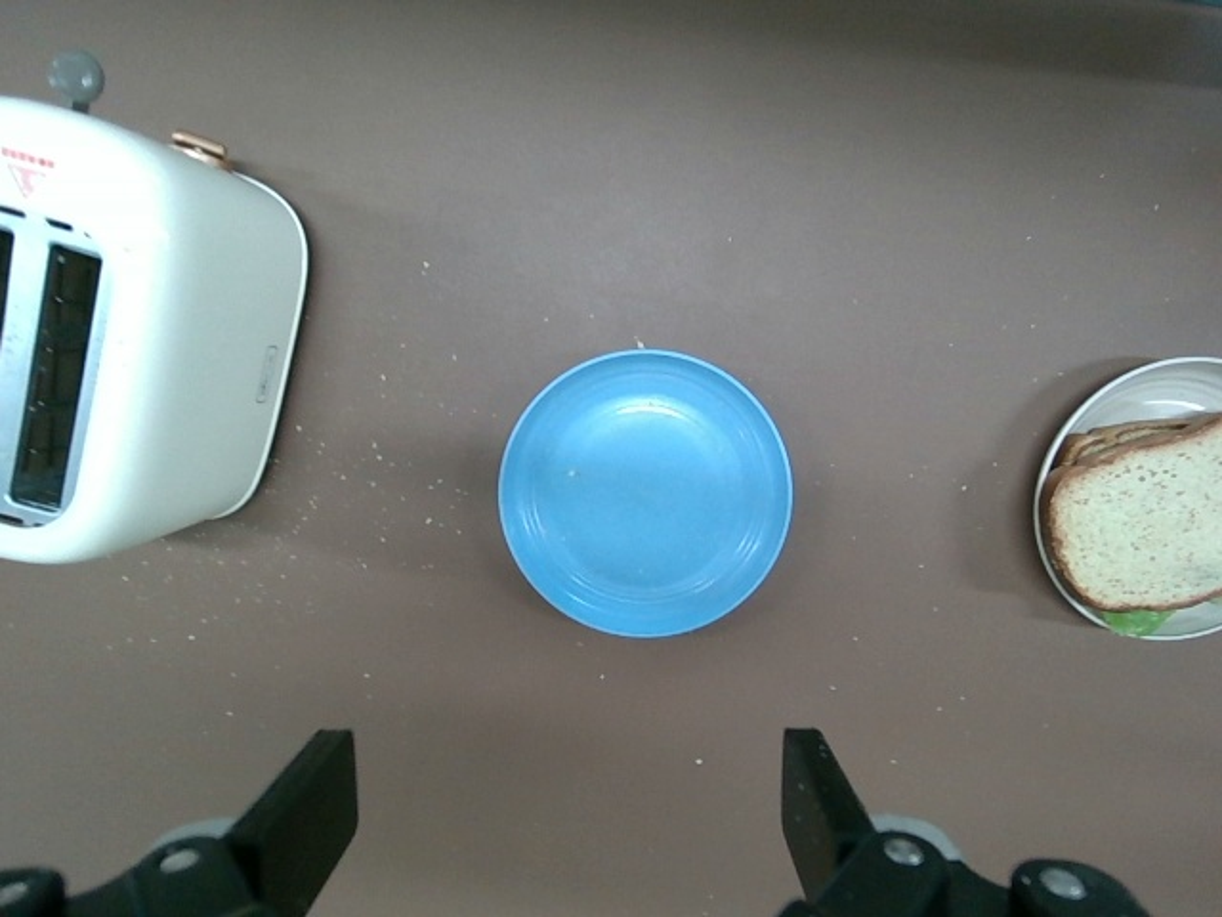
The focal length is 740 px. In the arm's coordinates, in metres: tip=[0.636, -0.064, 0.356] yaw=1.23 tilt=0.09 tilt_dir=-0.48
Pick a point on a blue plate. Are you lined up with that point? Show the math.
Blue plate: pixel (646, 482)
Spot straight below the gripper: (609, 466)
Offset right in the image ≈ 0.026 m
Offset up in the image ≈ -0.012 m
Image right, in the arm's axes = (cos(yaw), sin(yaw)) = (cos(1.23), sin(1.23)) = (0.334, 0.942)
Image up, in the arm's axes = (-sin(yaw), cos(yaw)) = (-0.942, 0.334)
Move = offset right · image right + offset up · image up = 0.026 · (0.334, 0.942) + (-0.012) · (-0.942, 0.334) = (0.020, 0.020) m
Goal = tip + move = (0.636, -0.064) + (0.020, 0.020) = (0.656, -0.044) m
Length of the move = √(0.020² + 0.020²) = 0.028 m
Lined up (within 0.02 m)? 0.028 ≥ 0.02, so no
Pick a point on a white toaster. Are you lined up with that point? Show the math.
White toaster: pixel (155, 266)
Spot straight below the gripper: (609, 466)
Offset right in the image ≈ -0.207 m
Offset up in the image ≈ 0.126 m
Image right, in the arm's axes = (cos(yaw), sin(yaw)) = (cos(1.23), sin(1.23)) = (0.334, 0.942)
Image up, in the arm's axes = (-sin(yaw), cos(yaw)) = (-0.942, 0.334)
Move = offset right · image right + offset up · image up = -0.207 · (0.334, 0.942) + 0.126 · (-0.942, 0.334) = (-0.188, -0.153) m
Goal = tip + move = (0.636, -0.064) + (-0.188, -0.153) = (0.448, -0.217) m
Length of the move = √((-0.188)² + (-0.153)²) = 0.242 m
Lined up (within 0.02 m)? 0.242 ≥ 0.02, so no
